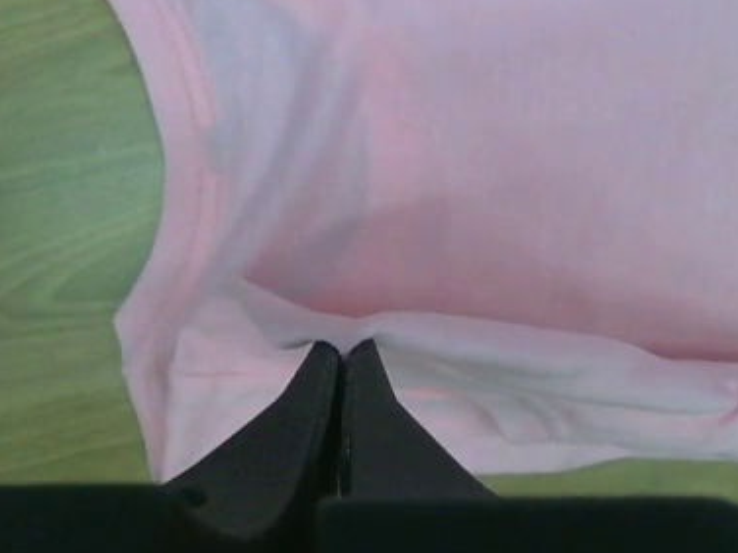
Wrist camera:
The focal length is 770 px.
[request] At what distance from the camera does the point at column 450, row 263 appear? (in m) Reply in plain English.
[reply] Roughly 0.301 m.
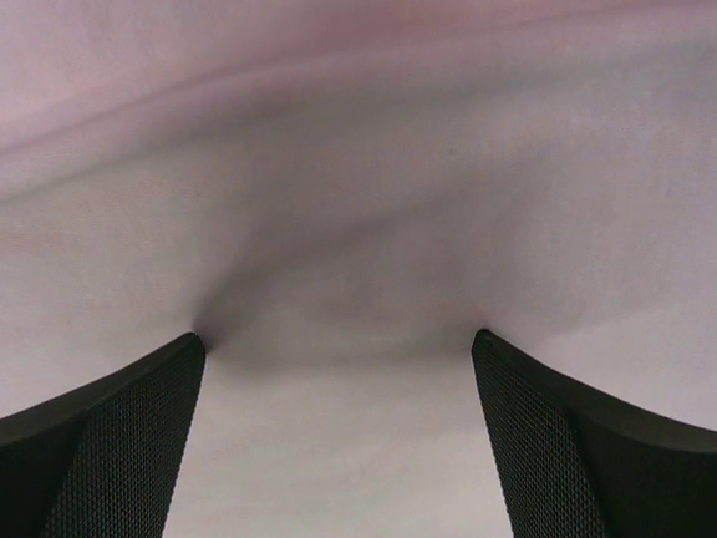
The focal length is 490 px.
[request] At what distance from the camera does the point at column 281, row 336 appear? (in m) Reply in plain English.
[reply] Roughly 0.149 m.
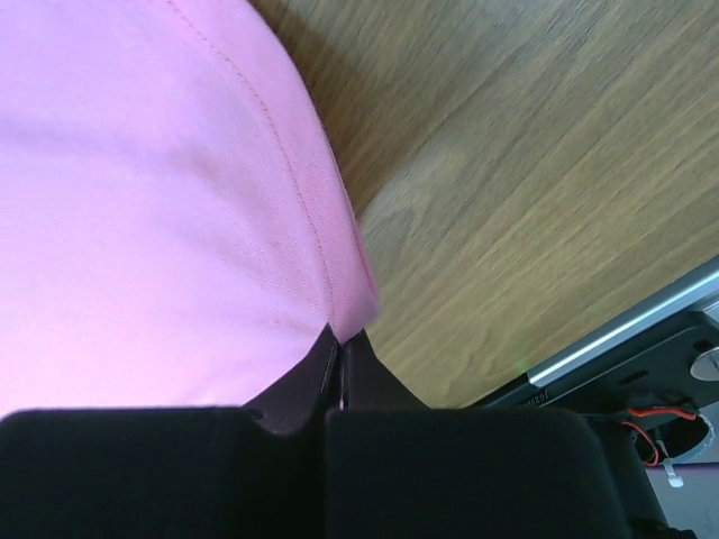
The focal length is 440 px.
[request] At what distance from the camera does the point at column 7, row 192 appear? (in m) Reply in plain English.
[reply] Roughly 0.173 m.
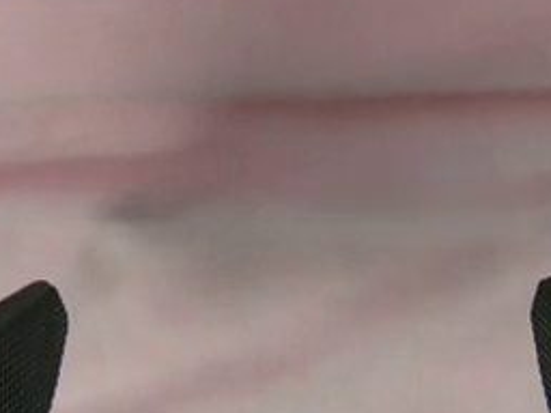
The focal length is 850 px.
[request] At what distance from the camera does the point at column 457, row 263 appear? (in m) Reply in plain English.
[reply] Roughly 0.171 m.
